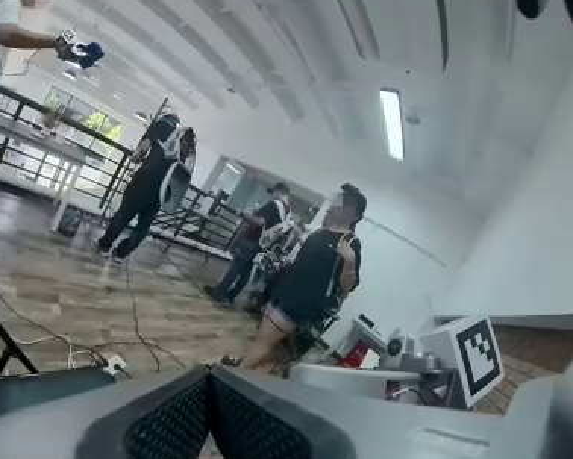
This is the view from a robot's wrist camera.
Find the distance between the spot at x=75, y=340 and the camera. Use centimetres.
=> 76.5 centimetres.
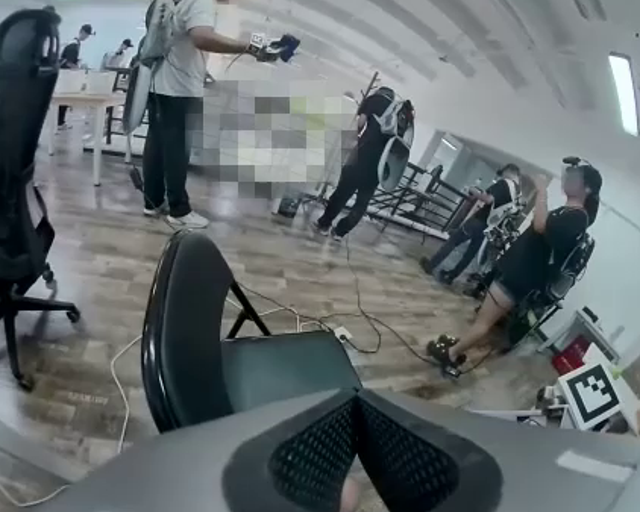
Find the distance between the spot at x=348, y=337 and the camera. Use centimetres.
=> 127.7 centimetres.
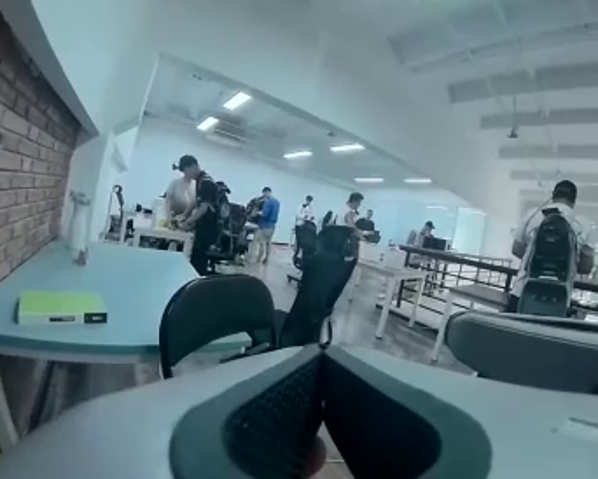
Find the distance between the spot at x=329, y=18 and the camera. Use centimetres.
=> 212.3 centimetres.
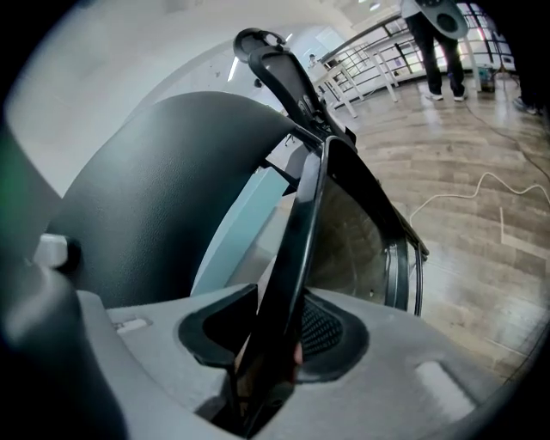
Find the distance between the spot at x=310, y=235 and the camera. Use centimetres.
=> 10.3 centimetres.
